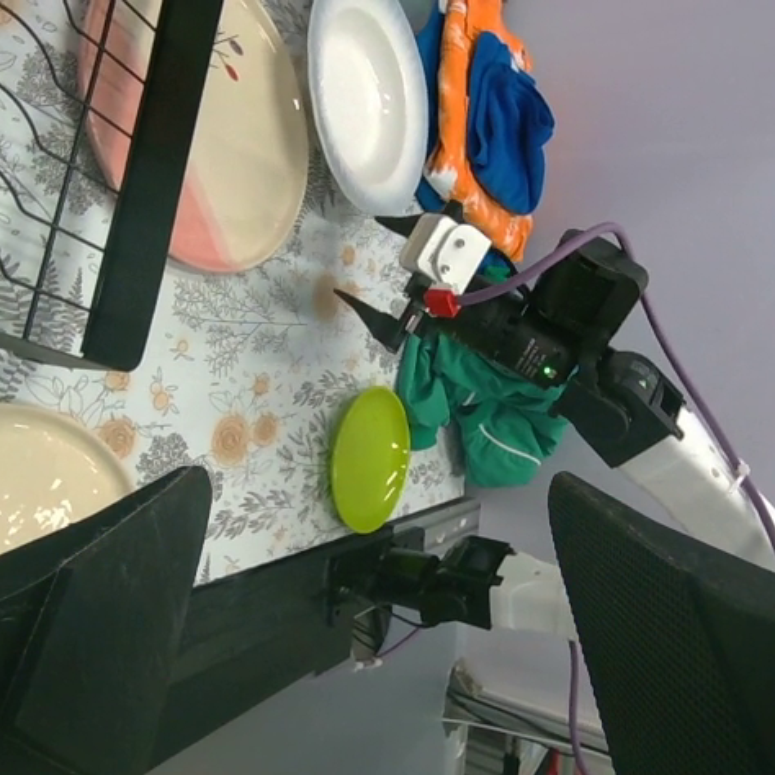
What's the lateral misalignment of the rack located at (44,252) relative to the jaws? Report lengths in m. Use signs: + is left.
0.188
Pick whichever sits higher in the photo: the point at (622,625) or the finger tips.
the finger tips
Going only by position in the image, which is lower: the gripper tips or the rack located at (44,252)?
the gripper tips
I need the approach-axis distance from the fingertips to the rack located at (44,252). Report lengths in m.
0.208
